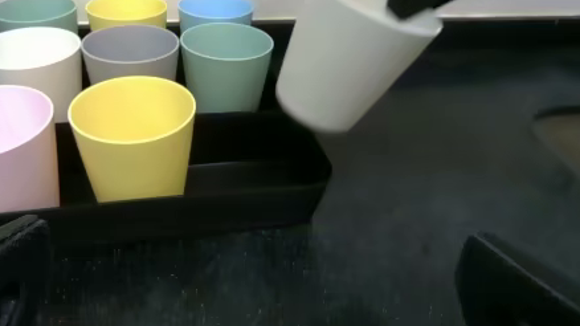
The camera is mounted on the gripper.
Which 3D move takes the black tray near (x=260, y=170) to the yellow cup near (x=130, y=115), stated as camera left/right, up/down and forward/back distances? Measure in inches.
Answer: left 3.6, then up 1.7, then back 2.0
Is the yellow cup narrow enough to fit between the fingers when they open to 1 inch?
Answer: Nope
